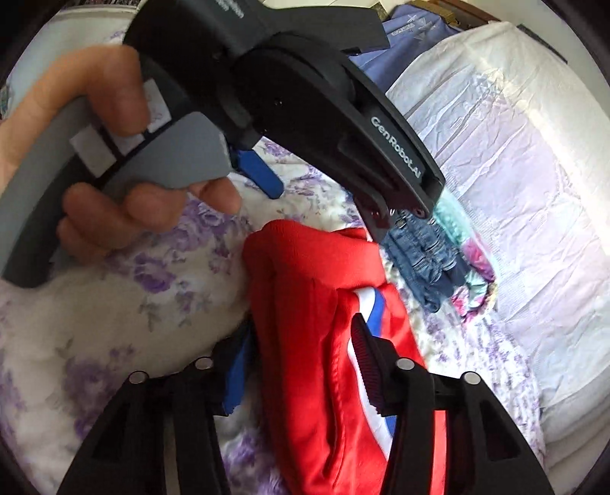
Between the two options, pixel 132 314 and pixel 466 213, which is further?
pixel 466 213

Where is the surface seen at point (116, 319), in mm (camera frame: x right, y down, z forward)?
(-78, 24, 71)

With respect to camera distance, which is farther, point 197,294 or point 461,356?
point 461,356

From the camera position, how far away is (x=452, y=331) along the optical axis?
0.321m

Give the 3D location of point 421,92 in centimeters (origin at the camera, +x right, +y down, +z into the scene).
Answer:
(46.8, -67.9, 68.4)

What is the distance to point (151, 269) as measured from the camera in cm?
9.3

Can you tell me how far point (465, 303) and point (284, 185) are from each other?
15.72 inches

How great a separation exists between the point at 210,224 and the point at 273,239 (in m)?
0.045

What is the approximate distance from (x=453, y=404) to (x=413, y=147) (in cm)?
9.3

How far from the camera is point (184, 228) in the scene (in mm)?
117

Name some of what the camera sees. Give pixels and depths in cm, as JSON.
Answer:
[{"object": "red pants", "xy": [317, 324], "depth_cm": 10.5}]

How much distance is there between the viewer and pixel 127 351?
0.068 meters

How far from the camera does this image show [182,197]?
84 mm

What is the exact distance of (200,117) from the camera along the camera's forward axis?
0.226ft

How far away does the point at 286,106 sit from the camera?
2.63 inches

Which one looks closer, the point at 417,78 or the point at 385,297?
the point at 385,297

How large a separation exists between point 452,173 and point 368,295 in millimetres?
829

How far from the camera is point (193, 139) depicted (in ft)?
0.237
